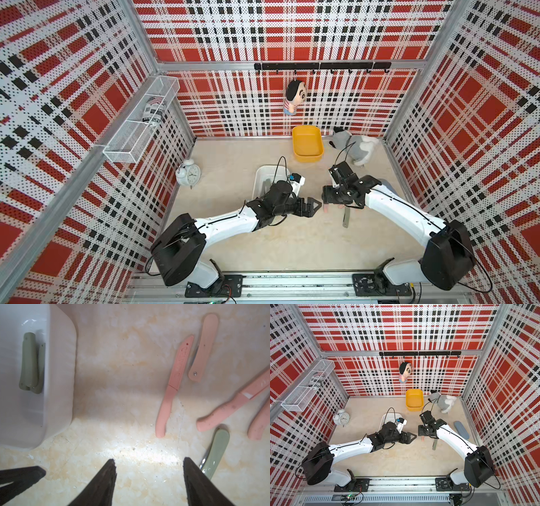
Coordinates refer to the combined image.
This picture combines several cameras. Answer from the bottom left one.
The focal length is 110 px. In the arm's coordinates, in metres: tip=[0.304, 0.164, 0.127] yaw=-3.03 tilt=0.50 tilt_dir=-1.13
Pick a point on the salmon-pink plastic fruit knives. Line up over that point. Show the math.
Salmon-pink plastic fruit knives: at (174, 382)
Spot straight below the gripper: (158, 434)
Gap right in the image ≈ 0.027 m
Gap up in the image ≈ 0.086 m
Image right, in the arm's axes = (cos(yaw), sin(yaw)) = (cos(-3.03), sin(-3.03)) = (-0.994, -0.111)
Image up, in the arm's axes = (-sin(yaw), cos(yaw)) = (0.111, -0.994)
Move = gap right × image right + gap up × image up = 0.027 × (-0.994, -0.111) + 0.086 × (0.111, -0.994) = (-0.017, -0.088) m
New position = tip + move = (0.304, 0.164) + (-0.017, -0.088) = (0.287, 0.076) m
Distance to move = √((-0.017)² + (-0.088)²) = 0.090 m
Lined up to begin with (within 0.02 m)? 0.090 ≥ 0.02, so no
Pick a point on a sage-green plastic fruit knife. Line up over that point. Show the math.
Sage-green plastic fruit knife: at (216, 449)
Spot straight below the gripper: (158, 434)
Gap right in the image ≈ 0.096 m
Gap up in the image ≈ -0.020 m
Image right, in the arm's axes = (cos(yaw), sin(yaw)) = (cos(-3.03), sin(-3.03)) = (-0.994, -0.111)
Image up, in the arm's axes = (-sin(yaw), cos(yaw)) = (0.111, -0.994)
Move = gap right × image right + gap up × image up = 0.096 × (-0.994, -0.111) + (-0.020) × (0.111, -0.994) = (-0.098, 0.009) m
New position = tip + move = (0.304, 0.164) + (-0.098, 0.009) = (0.206, 0.173) m
Distance to move = √((-0.098)² + 0.009²) = 0.098 m
Lined up to begin with (within 0.02 m)? 0.098 ≥ 0.02, so no
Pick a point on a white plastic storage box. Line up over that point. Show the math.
White plastic storage box: at (60, 374)
Spot straight below the gripper: (158, 434)
Gap right in the image ≈ -0.163 m
Gap up in the image ≈ 0.098 m
Image right, in the arm's axes = (cos(yaw), sin(yaw)) = (cos(-3.03), sin(-3.03)) = (-0.994, -0.111)
Image up, in the arm's axes = (-sin(yaw), cos(yaw)) = (0.111, -0.994)
Move = gap right × image right + gap up × image up = -0.163 × (-0.994, -0.111) + 0.098 × (0.111, -0.994) = (0.173, -0.079) m
New position = tip + move = (0.304, 0.164) + (0.173, -0.079) = (0.477, 0.085) m
Distance to move = √(0.173² + (-0.079)²) = 0.190 m
Lined up to begin with (within 0.02 m)? 0.190 ≥ 0.02, so no
